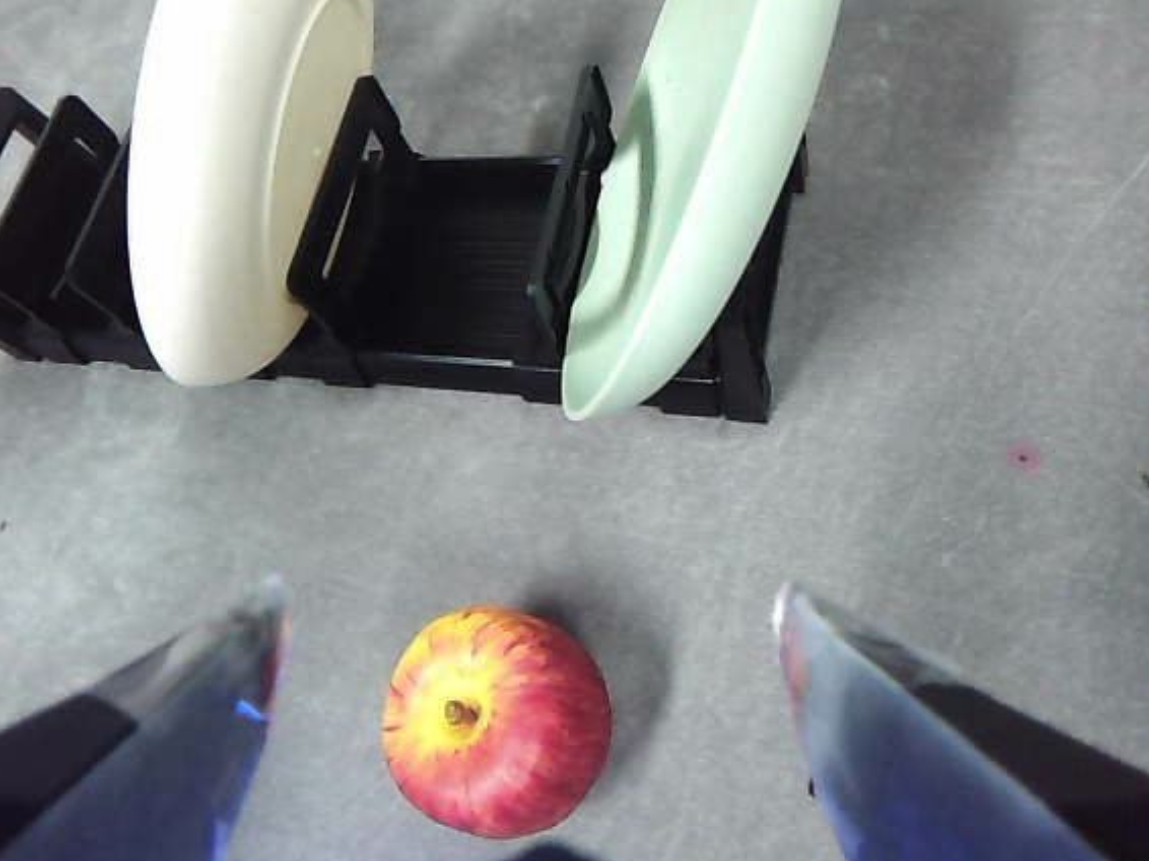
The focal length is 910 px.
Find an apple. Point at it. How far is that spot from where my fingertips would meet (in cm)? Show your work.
Where the fingertips would meet: pixel (534, 610), depth ≈ 13.4 cm
Apple: pixel (500, 701), depth ≈ 27.2 cm
Forward = object depth − fingertip depth = 27.2 − 13.4 = 13.8 cm
Right of the fingertips ≈ -1.0 cm
Down from the fingertips ≈ 5.4 cm
Total distance = √(forward² + right² + down²) = √(13.8² + (-1.0)² + 5.4²) = 14.9 cm
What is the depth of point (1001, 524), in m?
0.307
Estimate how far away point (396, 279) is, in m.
0.424
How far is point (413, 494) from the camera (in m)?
0.382
